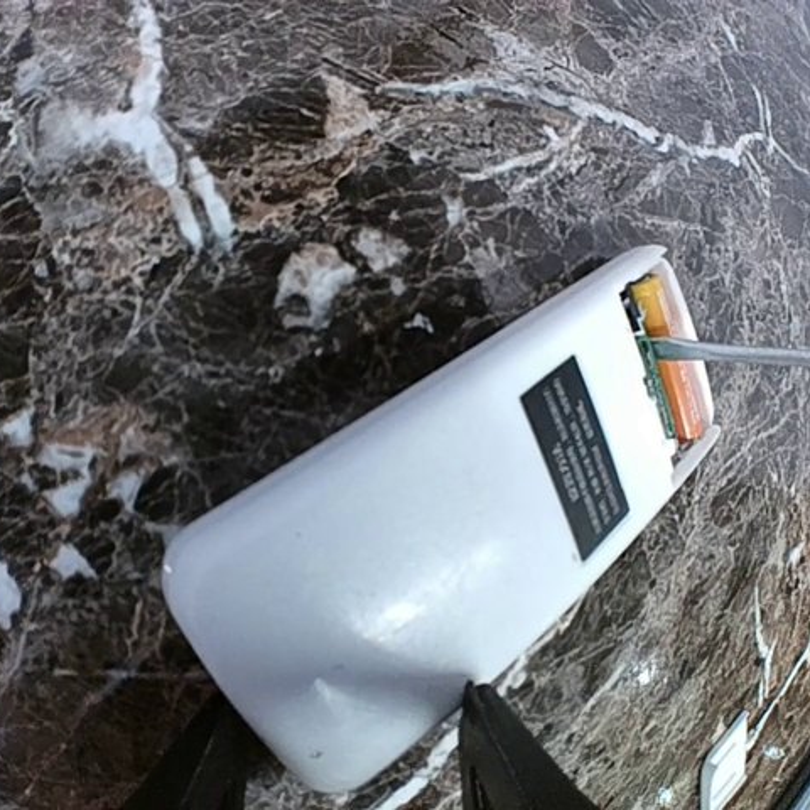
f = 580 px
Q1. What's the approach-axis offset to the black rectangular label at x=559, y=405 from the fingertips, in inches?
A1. 1.2 in

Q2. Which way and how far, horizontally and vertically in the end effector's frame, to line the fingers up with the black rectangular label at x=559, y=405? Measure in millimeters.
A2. 37 mm to the right, then 46 mm up

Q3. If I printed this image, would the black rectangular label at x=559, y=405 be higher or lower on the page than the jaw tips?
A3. higher

